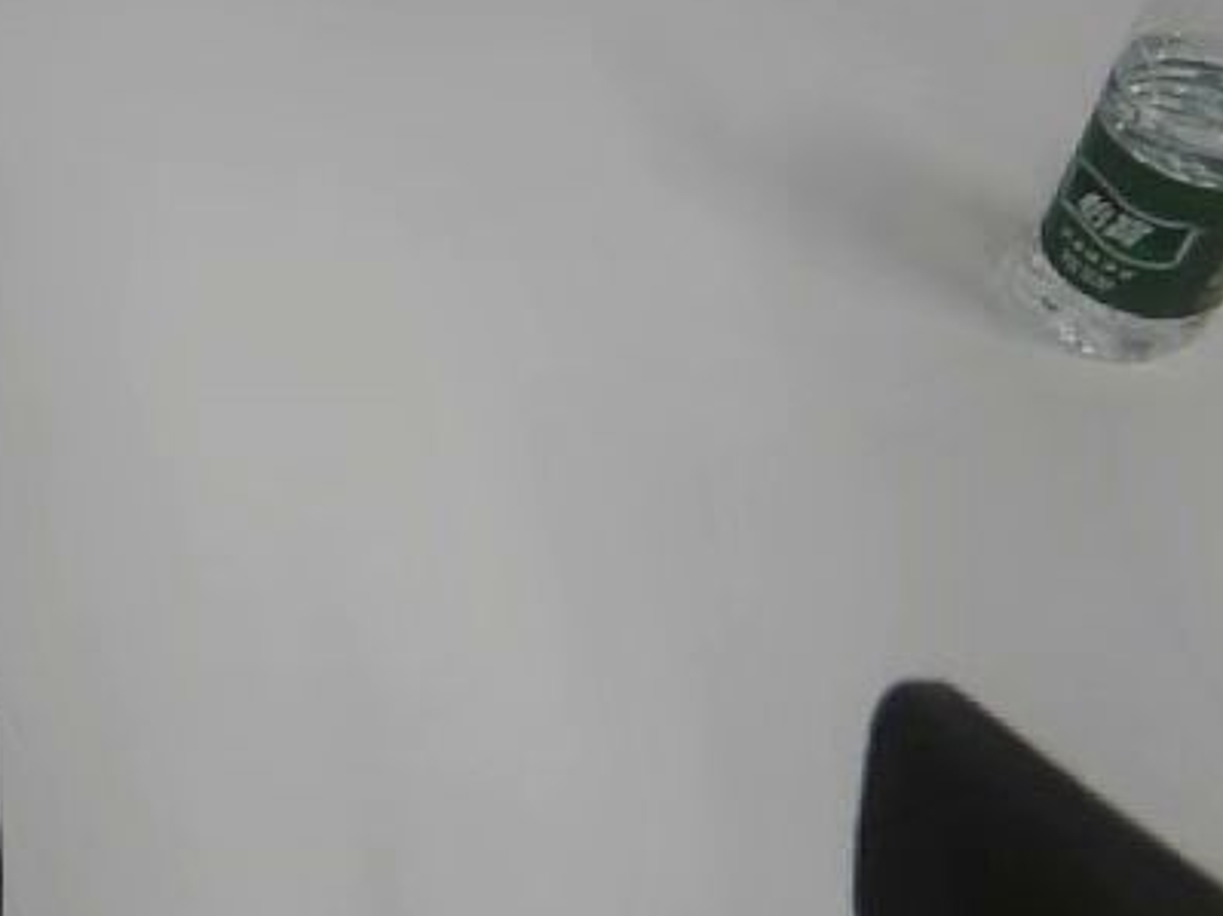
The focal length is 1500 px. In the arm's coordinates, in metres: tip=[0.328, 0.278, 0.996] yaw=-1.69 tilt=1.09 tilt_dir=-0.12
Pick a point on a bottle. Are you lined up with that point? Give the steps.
Bottle: pixel (1203, 133)
Spot straight below the gripper: below the image
Offset right in the image ≈ 0.221 m
Offset up in the image ≈ 0.279 m
Image right, in the arm's axes = (cos(yaw), sin(yaw)) = (cos(-1.69), sin(-1.69)) = (-0.119, -0.993)
Image up, in the arm's axes = (-sin(yaw), cos(yaw)) = (0.993, -0.119)
Move = offset right · image right + offset up · image up = 0.221 · (-0.119, -0.993) + 0.279 · (0.993, -0.119) = (0.251, -0.253) m
New position = tip + move = (0.328, 0.278) + (0.251, -0.253) = (0.579, 0.025) m
Distance to move = √(0.251² + (-0.253)²) = 0.356 m
Lined up (within 0.02 m)? 0.356 ≥ 0.02, so no
